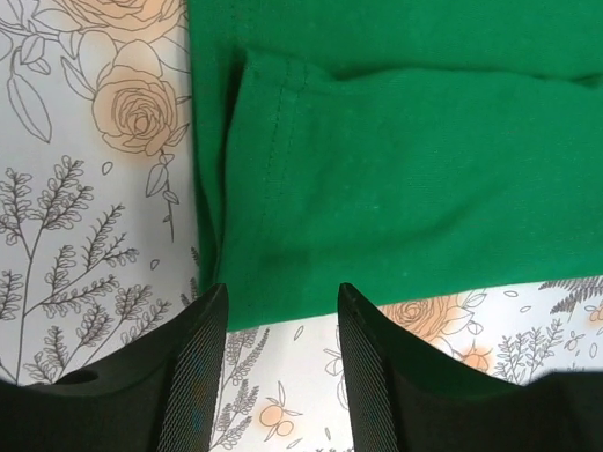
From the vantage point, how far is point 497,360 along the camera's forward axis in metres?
0.237

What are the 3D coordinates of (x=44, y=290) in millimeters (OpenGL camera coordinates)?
(-88, -22, -151)

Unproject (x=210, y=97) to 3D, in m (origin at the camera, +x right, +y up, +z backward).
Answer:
(-0.029, 0.041, -0.145)

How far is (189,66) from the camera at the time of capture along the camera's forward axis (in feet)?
0.470

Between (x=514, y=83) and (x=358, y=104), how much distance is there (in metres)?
0.066

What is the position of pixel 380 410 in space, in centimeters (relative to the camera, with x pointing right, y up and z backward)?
(1.4, -3.2, -7.8)

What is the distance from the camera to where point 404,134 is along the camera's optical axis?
171 millimetres

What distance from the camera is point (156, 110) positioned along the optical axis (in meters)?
0.144

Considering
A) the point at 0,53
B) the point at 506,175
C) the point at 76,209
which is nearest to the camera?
the point at 0,53

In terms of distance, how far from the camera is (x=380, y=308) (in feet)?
0.658

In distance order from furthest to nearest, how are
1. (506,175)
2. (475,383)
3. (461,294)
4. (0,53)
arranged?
(461,294) > (506,175) > (0,53) > (475,383)

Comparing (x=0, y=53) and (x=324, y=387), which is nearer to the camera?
(x=0, y=53)

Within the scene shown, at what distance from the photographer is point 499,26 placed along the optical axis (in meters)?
0.171

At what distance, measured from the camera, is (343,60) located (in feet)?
0.516

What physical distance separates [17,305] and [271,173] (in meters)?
0.097

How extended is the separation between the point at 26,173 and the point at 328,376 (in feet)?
0.475

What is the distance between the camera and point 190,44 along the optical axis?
0.461 ft

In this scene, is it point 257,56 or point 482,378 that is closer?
point 482,378

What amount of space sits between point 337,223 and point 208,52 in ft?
0.249

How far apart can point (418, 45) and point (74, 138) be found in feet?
0.396

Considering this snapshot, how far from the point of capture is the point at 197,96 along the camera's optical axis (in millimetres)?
144

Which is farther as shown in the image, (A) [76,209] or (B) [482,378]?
(A) [76,209]

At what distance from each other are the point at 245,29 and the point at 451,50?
77 mm
